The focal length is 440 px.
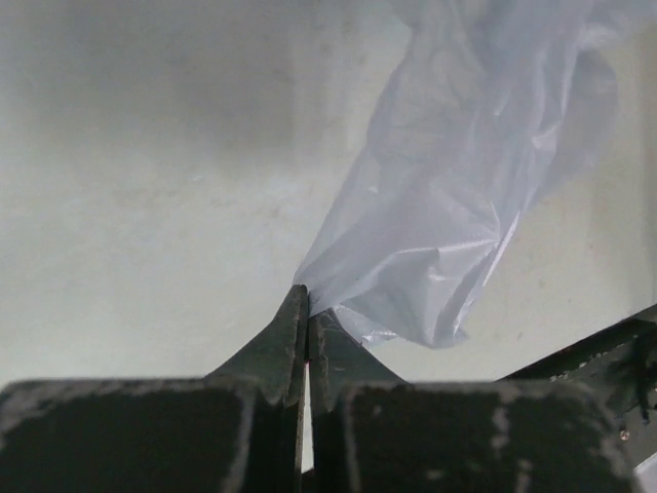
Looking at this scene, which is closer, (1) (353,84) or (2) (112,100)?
(2) (112,100)

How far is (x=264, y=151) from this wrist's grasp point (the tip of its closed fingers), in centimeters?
10.2

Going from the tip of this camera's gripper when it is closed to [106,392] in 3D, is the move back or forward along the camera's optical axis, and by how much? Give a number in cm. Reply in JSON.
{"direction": "back", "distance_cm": 11.6}

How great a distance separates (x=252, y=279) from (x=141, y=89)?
103 mm

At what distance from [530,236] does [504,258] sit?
0.028 metres

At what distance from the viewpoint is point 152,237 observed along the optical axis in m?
0.202

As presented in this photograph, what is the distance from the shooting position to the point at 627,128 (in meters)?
0.348

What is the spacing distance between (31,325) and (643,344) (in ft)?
1.448

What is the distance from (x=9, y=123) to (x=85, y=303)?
8.0 cm

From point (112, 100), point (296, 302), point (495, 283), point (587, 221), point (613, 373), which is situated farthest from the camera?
point (613, 373)

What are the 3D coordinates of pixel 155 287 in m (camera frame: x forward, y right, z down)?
(0.205, -0.082, 0.019)

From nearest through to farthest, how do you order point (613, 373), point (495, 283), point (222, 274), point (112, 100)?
1. point (112, 100)
2. point (222, 274)
3. point (495, 283)
4. point (613, 373)

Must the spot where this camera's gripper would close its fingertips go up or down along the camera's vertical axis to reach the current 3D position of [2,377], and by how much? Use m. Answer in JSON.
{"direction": "down", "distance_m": 0.037}

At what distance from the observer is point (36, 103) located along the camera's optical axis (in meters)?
0.177

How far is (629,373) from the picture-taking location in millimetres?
376

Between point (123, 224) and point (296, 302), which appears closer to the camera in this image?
point (296, 302)

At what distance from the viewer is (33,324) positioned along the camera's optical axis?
184mm

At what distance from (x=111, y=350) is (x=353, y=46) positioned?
197mm

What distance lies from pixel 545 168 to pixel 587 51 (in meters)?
0.092

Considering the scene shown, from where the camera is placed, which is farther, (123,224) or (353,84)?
(353,84)

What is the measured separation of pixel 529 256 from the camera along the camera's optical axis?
31.4 centimetres

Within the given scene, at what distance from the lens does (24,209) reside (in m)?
0.178

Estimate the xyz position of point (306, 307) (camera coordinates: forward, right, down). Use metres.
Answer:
(0.124, -0.006, 0.017)

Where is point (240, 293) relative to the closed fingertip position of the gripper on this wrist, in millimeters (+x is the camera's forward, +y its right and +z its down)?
(75, -38, 5)

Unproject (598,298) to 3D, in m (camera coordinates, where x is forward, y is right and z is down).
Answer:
(0.353, 0.213, 0.041)

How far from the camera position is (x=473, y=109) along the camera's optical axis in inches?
10.64

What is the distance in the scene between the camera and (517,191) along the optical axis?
0.293 metres
